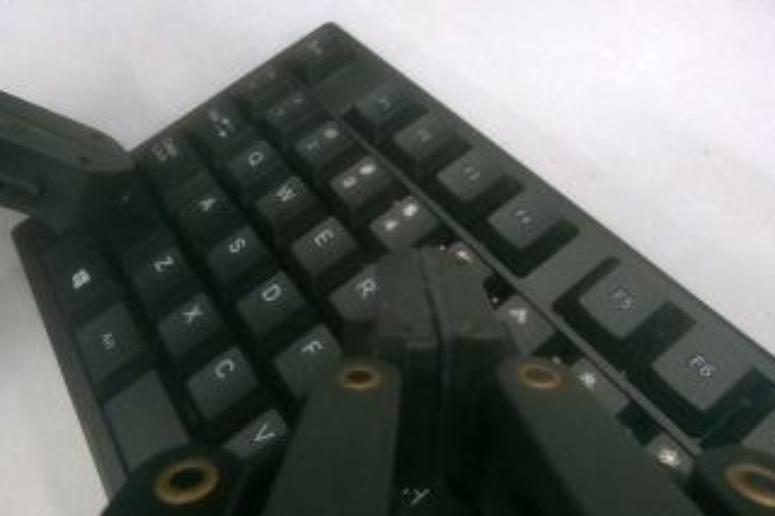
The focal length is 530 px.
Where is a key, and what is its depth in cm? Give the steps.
Location: (144, 417)
Edges: (113, 435), (171, 405)
Size in pixels = √((171 − 113)² + (435 − 405)²) = 65 px
Physical size ≈ 1.5 cm
Depth = focal length × physical size ÷ size in pixels = 530 × 1.5 ÷ 65 = 12.2 cm
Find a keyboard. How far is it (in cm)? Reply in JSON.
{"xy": [320, 170], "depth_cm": 14.8}
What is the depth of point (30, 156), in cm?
13.2
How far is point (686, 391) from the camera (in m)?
0.10
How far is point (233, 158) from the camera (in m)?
0.16
